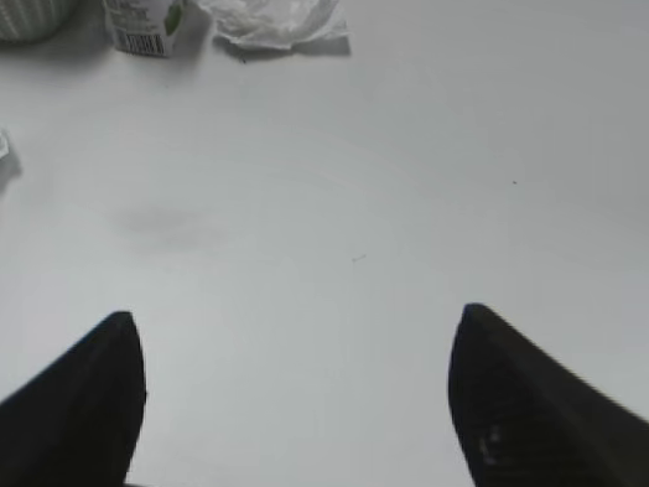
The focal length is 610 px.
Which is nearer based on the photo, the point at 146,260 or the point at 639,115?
the point at 146,260

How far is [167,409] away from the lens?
0.311 meters

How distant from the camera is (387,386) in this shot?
0.327m

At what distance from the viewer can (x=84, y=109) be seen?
39.7 centimetres

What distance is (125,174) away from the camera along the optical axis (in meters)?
0.376

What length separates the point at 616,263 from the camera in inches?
14.85

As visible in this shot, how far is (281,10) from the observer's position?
431 mm

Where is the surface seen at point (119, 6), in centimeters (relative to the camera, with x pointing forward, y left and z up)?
(38.8, 13.2, 15.3)

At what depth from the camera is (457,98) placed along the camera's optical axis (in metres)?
0.430

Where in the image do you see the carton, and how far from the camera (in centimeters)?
(136, 6), 38.6 centimeters

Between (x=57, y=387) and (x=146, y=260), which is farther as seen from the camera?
(x=146, y=260)

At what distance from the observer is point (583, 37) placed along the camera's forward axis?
1.544 feet

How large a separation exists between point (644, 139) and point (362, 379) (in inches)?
10.47

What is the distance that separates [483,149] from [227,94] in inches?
6.99

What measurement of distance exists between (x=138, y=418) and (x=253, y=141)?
29.9 cm

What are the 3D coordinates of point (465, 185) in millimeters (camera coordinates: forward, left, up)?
(395, -91, 38)

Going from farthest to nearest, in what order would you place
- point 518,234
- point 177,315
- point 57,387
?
point 518,234 → point 177,315 → point 57,387
